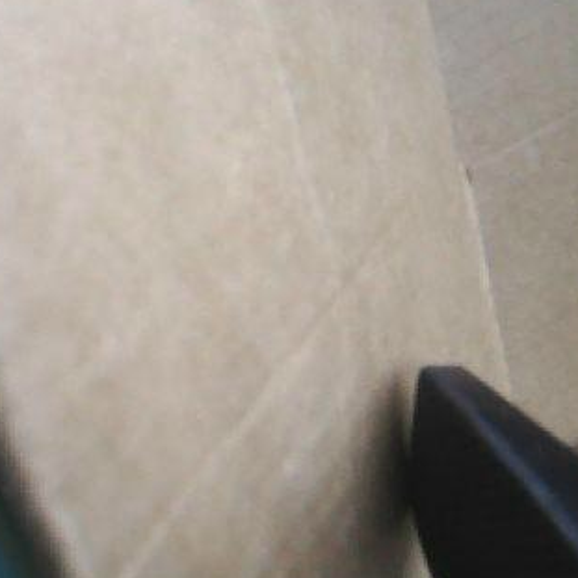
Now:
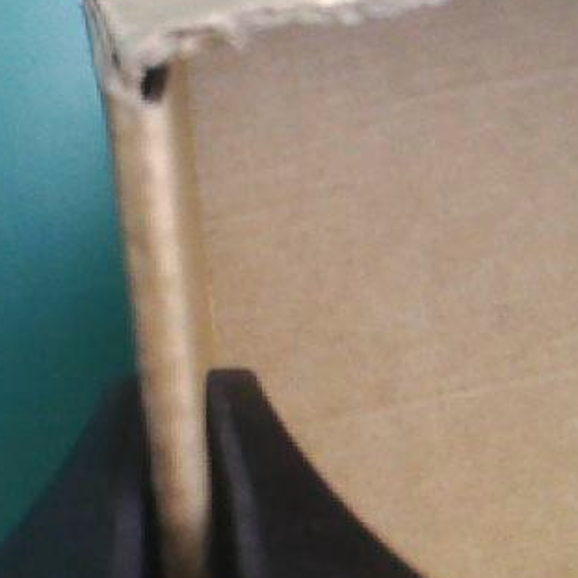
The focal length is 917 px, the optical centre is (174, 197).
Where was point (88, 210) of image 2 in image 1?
out of view
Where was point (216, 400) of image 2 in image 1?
on the gripper
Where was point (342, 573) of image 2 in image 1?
on the gripper
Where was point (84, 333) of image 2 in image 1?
out of view
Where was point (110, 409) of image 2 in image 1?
on the gripper
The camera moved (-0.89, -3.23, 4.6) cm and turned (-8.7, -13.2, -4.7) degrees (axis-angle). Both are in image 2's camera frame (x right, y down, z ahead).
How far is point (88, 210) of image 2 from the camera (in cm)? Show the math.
Match in image 1: out of view, so can't triangulate
Estimated depth ≈ 26.0 cm
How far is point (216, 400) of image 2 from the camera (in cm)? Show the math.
Match in image 1: it moves with the camera, so can't triangulate
Estimated depth ≈ 10.6 cm
